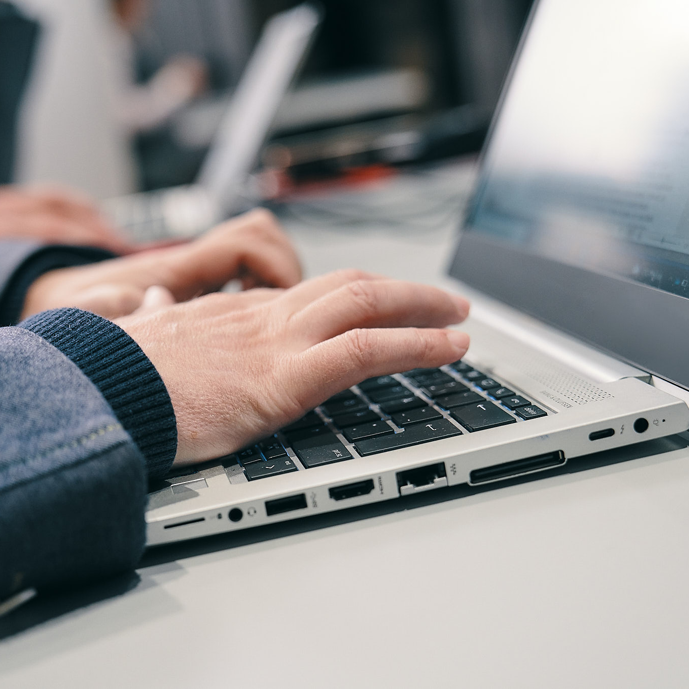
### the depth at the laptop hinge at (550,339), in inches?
Approx. 15.0 in

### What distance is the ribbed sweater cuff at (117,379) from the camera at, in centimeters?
Approx. 28.3 cm

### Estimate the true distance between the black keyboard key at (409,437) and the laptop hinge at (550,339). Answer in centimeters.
Approx. 12.6 cm

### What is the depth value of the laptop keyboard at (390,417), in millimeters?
Approx. 311 mm

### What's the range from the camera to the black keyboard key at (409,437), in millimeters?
Approx. 290 mm

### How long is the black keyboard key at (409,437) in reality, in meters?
Approx. 0.035 m

